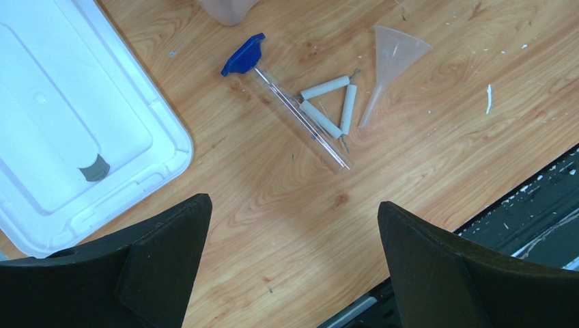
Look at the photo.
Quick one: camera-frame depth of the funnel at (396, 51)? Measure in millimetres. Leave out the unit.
330

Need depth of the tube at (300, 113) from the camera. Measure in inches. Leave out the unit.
12.9

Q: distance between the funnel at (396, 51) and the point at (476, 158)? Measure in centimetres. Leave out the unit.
15.8

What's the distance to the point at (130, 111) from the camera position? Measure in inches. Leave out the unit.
12.4

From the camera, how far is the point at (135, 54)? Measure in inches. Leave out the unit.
12.3

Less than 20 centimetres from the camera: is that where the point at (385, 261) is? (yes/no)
No

